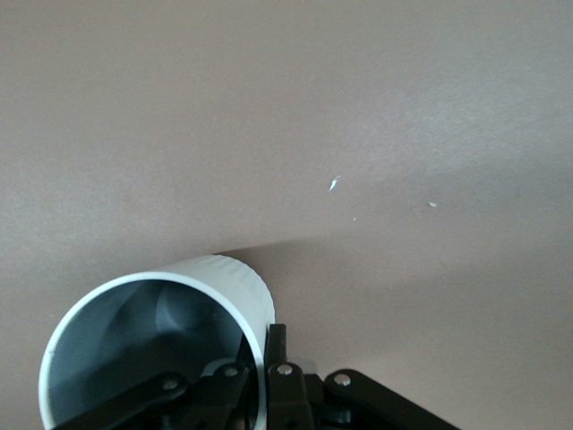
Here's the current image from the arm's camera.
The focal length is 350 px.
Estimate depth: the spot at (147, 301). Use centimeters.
19.3 centimeters
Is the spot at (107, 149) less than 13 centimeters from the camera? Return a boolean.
false
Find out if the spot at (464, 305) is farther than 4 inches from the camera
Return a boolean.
true
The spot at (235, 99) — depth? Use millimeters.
218 millimeters
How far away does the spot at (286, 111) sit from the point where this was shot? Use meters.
0.218 meters
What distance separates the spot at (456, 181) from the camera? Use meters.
0.217 meters
